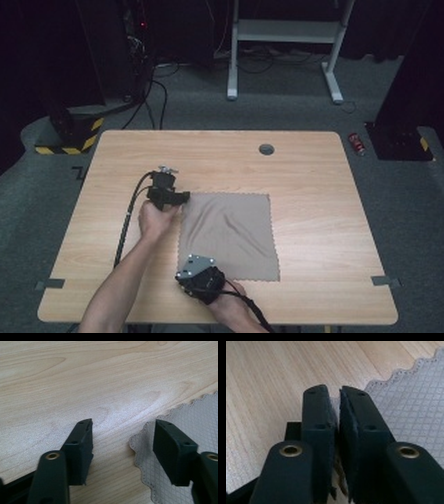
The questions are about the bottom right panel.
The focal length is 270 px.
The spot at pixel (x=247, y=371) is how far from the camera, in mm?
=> 121 millimetres
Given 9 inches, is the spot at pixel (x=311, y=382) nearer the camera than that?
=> Yes
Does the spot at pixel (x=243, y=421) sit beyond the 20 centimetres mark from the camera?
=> No
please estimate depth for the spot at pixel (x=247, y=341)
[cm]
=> 12.9 centimetres
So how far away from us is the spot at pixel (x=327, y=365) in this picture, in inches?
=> 5.0 inches
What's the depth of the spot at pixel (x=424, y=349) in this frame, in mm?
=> 138 millimetres
